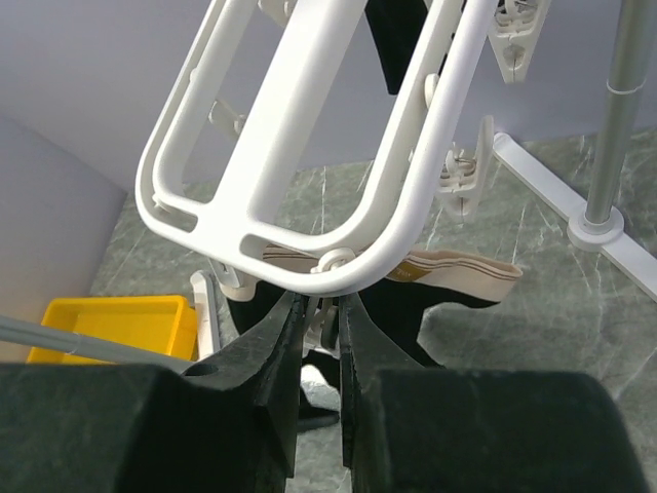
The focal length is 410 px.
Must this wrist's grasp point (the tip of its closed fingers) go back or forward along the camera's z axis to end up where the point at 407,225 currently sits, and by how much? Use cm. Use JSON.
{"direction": "back", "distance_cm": 3.5}

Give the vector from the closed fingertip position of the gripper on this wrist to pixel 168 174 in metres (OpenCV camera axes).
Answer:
(-0.068, -0.049, 0.026)

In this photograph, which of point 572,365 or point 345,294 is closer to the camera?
point 345,294

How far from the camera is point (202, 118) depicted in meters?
0.18

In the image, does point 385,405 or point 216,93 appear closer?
point 385,405

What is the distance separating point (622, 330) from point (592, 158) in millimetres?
232

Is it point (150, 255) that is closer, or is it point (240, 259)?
point (240, 259)

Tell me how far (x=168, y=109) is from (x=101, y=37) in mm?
520

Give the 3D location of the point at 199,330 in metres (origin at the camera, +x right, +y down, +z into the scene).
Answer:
(-0.230, 0.145, 0.678)

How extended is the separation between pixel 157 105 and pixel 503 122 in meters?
0.55

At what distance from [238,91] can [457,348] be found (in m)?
0.49

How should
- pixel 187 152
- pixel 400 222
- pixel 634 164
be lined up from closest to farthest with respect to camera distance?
pixel 400 222
pixel 187 152
pixel 634 164

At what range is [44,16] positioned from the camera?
54.8 centimetres

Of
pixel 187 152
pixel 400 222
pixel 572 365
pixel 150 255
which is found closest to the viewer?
pixel 400 222

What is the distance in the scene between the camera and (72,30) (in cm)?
56.2

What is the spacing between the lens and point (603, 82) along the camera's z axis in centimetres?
48.3

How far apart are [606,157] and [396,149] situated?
1.090ft

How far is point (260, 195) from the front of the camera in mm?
142

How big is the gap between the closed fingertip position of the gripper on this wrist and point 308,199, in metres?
0.58

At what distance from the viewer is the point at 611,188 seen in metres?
0.40

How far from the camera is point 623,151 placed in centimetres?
35.0

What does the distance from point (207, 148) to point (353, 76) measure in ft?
1.12

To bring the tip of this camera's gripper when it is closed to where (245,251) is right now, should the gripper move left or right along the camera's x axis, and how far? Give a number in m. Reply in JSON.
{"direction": "left", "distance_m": 0.026}

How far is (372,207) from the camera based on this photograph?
0.12 meters

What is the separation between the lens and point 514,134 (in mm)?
583

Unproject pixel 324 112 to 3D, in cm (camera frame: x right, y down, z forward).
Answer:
(-1.7, -20.2, 62.0)

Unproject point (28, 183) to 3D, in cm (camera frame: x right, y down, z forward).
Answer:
(-61.4, -12.1, 79.6)
